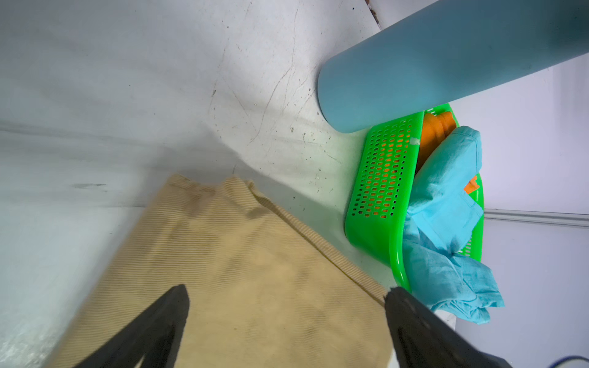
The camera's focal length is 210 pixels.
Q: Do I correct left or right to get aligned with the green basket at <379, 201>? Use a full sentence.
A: Relative to the end effector, the green basket at <379, 201> falls on the right.
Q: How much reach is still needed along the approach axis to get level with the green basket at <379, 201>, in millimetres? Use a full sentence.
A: Depth-wise, along the approach, the green basket at <379, 201> lies in front of the fingers by 160mm.
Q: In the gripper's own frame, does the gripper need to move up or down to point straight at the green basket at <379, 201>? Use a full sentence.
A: In gripper coordinates, the vertical direction toward the green basket at <379, 201> is down.
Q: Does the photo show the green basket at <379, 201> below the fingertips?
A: No.
